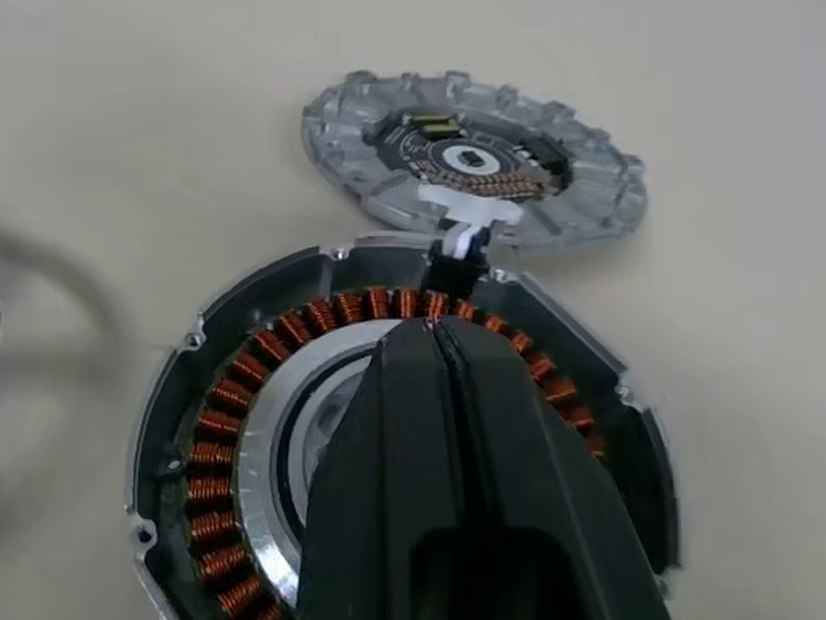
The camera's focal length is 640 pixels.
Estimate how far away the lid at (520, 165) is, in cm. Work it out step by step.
Actual size: about 8.7 cm
Opposite edges: (302, 128), (643, 186)
Size in the image = sqrt((643 - 302)^2 + (186 - 128)^2) = 346 px
Distance from the camera = focal length * actual size / size in the image = 640 * 8.7 / 346 = 16.1 cm
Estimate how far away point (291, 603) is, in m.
0.096
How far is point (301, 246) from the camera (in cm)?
15.9
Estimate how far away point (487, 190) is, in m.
0.155
